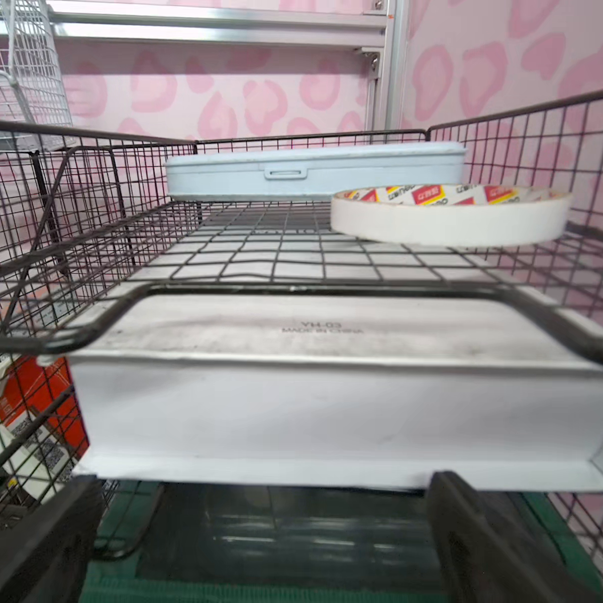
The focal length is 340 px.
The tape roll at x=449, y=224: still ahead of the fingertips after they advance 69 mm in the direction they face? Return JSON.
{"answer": true}
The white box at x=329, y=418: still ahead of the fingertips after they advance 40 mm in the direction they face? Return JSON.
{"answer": false}
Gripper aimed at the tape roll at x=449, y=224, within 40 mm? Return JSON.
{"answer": false}
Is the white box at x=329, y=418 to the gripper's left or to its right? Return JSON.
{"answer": "right"}
